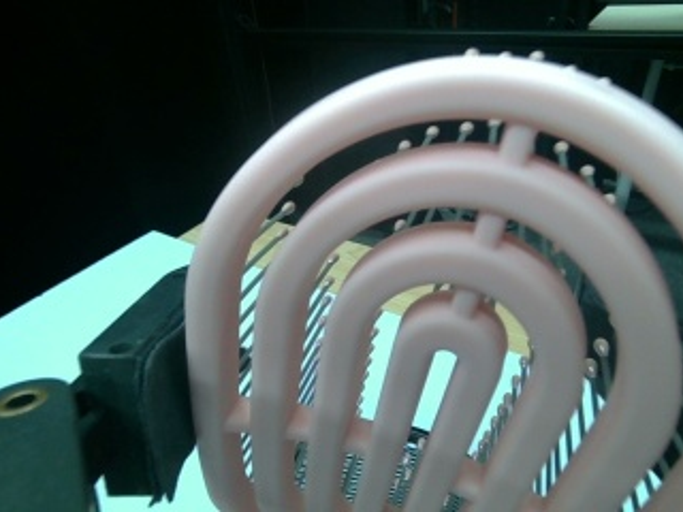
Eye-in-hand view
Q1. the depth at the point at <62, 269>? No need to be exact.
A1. Around 113cm.

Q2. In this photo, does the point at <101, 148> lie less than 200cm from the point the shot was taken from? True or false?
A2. True.

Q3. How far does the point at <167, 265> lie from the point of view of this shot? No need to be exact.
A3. Around 45cm.

